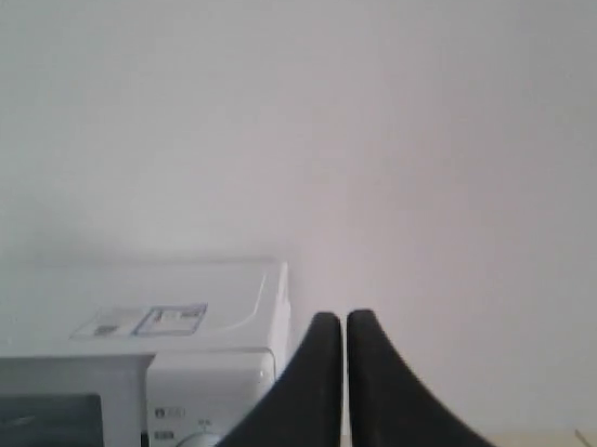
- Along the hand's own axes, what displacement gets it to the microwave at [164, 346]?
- left by 125 mm, down by 155 mm, forward by 221 mm
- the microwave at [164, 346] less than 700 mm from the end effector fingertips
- yes
